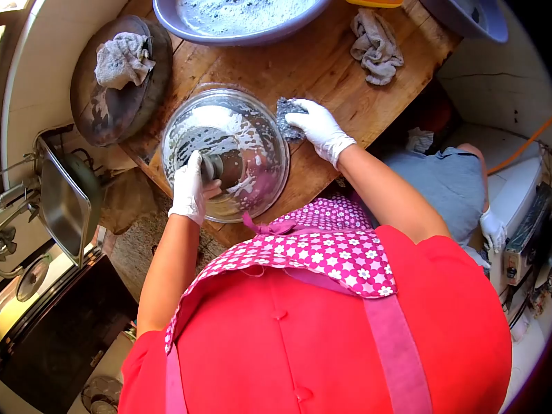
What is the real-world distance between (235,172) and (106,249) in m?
2.235

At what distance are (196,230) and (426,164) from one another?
0.499 meters

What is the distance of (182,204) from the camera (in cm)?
31.7

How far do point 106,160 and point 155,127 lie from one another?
59.8 cm

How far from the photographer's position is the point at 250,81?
41.1 cm

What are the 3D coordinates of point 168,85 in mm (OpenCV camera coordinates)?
(-265, -313, 427)

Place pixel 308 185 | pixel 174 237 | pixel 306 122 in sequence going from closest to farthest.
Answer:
pixel 174 237
pixel 306 122
pixel 308 185

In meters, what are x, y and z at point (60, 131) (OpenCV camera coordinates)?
(-0.817, -0.300, 0.453)

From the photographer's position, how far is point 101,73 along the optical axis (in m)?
0.285

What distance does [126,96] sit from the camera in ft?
1.224

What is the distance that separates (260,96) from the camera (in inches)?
16.47

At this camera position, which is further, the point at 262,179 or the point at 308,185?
the point at 308,185

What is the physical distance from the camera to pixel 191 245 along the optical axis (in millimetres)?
317

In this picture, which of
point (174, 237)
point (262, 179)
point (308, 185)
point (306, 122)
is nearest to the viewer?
point (174, 237)

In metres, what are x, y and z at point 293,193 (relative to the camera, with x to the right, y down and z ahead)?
(0.041, -0.031, 0.497)

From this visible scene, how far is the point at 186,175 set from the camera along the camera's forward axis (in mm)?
347

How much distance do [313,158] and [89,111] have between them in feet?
2.180

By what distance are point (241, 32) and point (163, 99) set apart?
0.897 ft

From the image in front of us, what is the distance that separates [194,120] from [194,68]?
0.154 metres

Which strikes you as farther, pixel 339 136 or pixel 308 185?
pixel 308 185

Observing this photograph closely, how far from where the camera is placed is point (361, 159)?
11.35 inches

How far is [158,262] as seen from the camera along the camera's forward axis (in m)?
0.277

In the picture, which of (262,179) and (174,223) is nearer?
(174,223)
